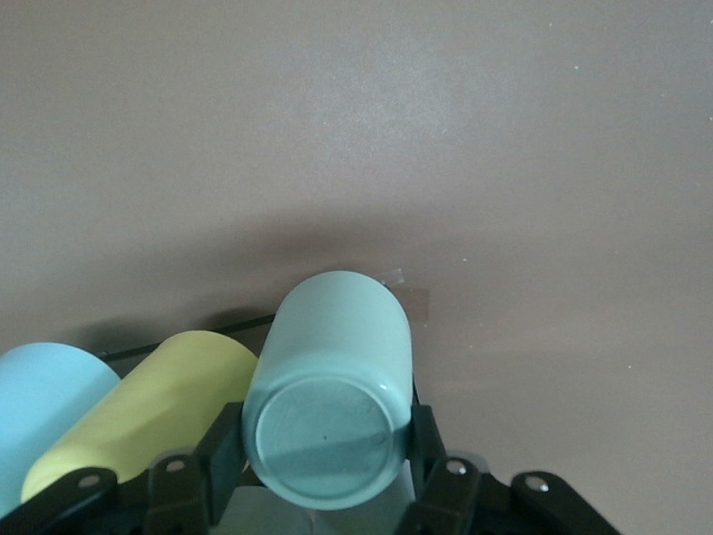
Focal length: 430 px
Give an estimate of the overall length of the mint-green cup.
10 cm.
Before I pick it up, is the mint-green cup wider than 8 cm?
No.
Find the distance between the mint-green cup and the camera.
14 cm.
